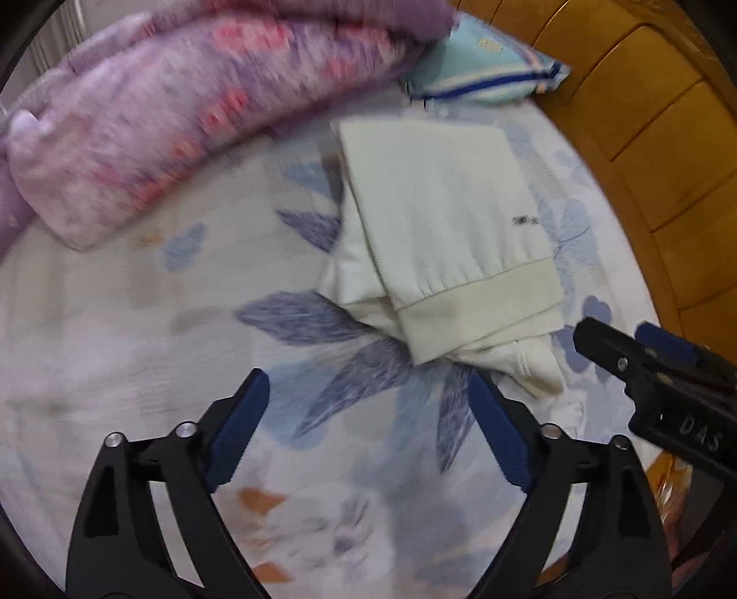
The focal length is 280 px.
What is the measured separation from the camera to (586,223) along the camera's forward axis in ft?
0.972

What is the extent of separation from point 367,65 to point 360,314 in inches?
10.87

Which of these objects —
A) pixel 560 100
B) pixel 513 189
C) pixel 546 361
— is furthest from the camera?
pixel 560 100

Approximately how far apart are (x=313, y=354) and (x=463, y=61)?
442mm

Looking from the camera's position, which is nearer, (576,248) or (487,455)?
(487,455)

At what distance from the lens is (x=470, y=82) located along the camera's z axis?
30.4 centimetres

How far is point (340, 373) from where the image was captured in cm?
21.5

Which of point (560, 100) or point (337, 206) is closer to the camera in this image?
point (337, 206)

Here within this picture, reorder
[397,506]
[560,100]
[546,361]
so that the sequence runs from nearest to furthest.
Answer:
1. [397,506]
2. [546,361]
3. [560,100]

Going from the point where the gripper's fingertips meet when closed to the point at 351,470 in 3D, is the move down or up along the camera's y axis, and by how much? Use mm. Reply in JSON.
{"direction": "down", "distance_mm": 101}

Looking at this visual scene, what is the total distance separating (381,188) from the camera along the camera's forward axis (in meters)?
0.271

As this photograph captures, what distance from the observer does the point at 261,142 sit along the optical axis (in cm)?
27.5

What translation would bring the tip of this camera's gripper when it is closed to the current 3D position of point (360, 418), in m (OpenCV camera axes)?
(-0.006, 0.059, 0.076)

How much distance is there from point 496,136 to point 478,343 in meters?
0.292

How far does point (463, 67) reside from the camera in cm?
29.5

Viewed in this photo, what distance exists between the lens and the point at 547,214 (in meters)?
0.290

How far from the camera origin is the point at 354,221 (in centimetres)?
25.7

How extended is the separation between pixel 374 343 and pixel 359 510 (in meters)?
0.142

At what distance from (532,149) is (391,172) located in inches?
9.39

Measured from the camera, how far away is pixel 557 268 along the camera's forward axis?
0.269 metres

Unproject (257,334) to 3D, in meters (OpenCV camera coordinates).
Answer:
(-0.090, 0.030, 0.216)

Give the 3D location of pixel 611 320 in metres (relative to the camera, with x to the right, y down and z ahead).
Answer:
(0.304, 0.030, 0.256)

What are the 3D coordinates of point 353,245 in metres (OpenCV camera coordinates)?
(-0.013, -0.046, 0.249)

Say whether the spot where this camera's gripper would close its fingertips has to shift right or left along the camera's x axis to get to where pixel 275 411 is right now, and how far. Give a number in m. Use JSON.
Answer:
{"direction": "left", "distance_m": 0.072}

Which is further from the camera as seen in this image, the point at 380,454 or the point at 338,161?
the point at 338,161

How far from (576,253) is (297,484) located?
0.384 metres

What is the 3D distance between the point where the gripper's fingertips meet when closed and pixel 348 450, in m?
0.109
